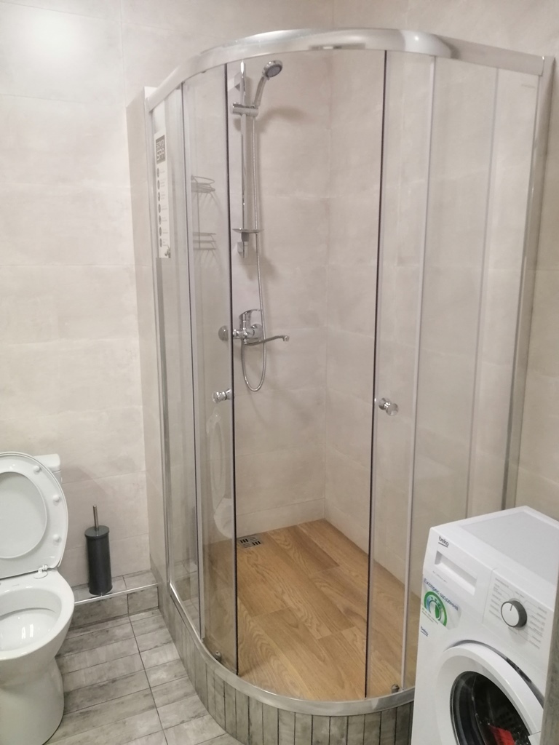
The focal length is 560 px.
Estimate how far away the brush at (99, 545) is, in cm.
239.6
